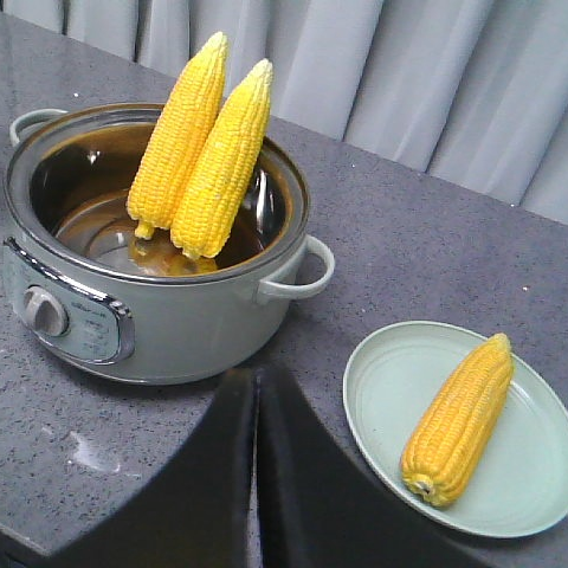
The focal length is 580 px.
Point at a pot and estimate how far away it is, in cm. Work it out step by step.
Location: (120, 304)
Edges: (5, 240), (327, 248)
Span in the image = sqrt((327 - 5)**2 + (248 - 240)**2) = 322 px
Physical span ~ 23.6 cm
Distance from the camera = focal length * physical span / span in the image = 580 * 23.6 / 322 = 42.5 cm
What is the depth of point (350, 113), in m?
0.812
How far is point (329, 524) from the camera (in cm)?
6.6
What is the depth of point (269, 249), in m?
0.435
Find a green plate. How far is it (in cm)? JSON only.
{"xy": [524, 485], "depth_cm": 46.4}
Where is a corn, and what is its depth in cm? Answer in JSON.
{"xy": [443, 452], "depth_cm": 42.2}
